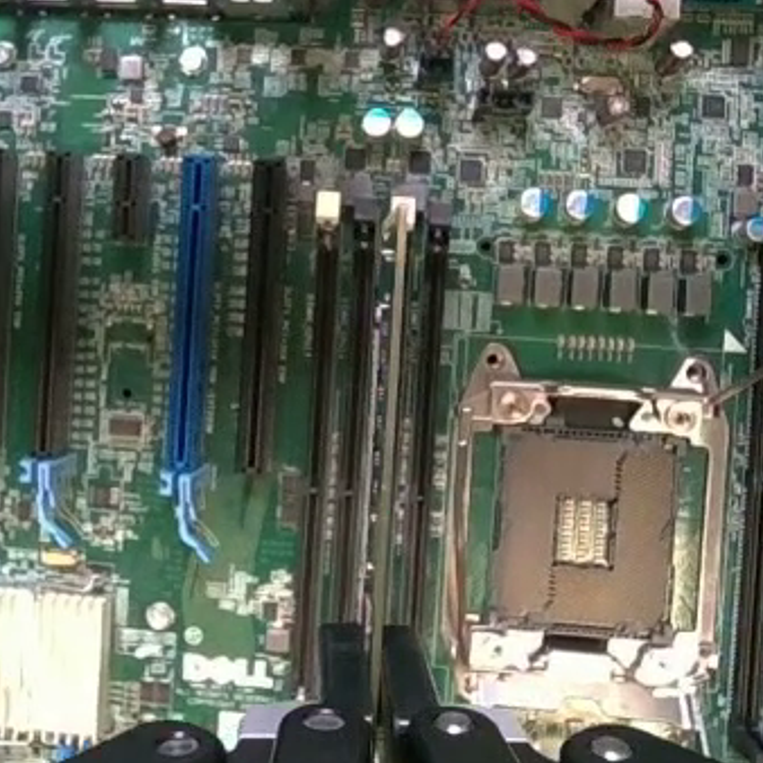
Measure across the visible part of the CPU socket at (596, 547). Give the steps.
Actual size ≈ 7.7 cm
Endpoints: (448, 539), (719, 554)
Size in the image = √((719 − 448)² + (554 − 539)²) = 271 px
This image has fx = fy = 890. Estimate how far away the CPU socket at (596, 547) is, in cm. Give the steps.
Distance from the camera = focal length × actual size ÷ size in the image = 890 × 7.7 ÷ 271 = 25.3 cm
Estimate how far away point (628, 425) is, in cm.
25.2
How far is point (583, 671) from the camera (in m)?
0.248
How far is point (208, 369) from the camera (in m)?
0.262
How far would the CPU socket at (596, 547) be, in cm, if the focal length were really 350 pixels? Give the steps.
Distance from the camera = focal length × actual size ÷ size in the image = 350 × 7.7 ÷ 271 = 9.9 cm
